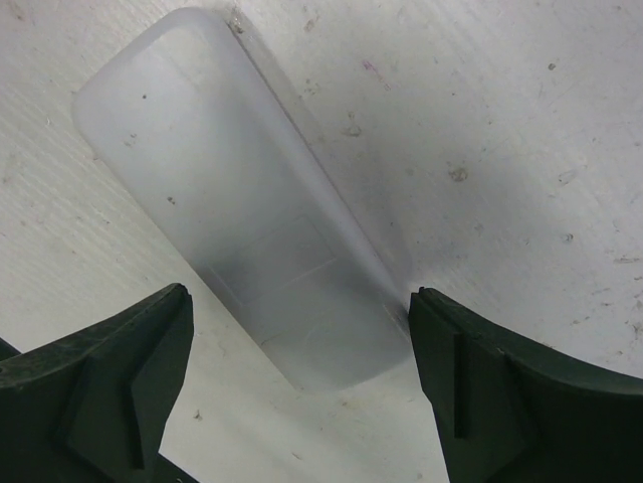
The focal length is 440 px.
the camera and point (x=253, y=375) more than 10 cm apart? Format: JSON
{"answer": true}

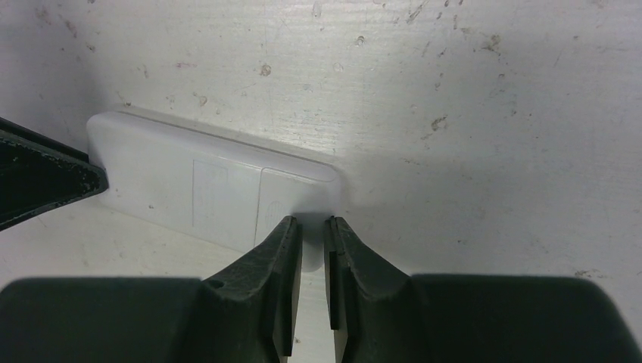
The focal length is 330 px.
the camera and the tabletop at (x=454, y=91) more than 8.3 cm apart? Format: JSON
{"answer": true}

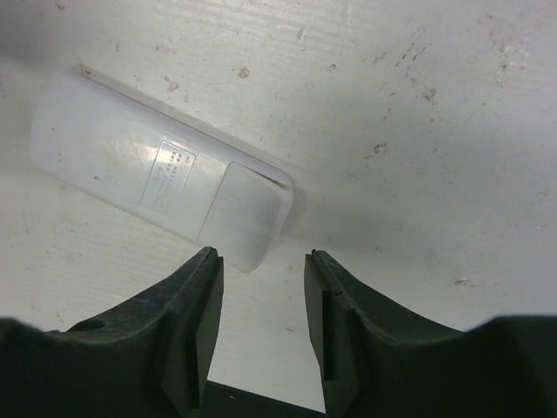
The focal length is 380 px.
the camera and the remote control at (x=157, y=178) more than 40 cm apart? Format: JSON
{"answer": false}

